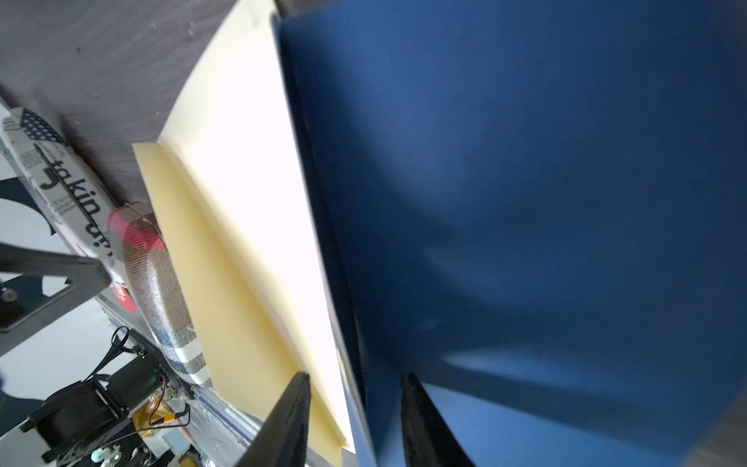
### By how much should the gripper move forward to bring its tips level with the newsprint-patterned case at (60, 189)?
12.2 centimeters

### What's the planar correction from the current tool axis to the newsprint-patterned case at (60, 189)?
left 22.3 centimeters; up 3.0 centimeters

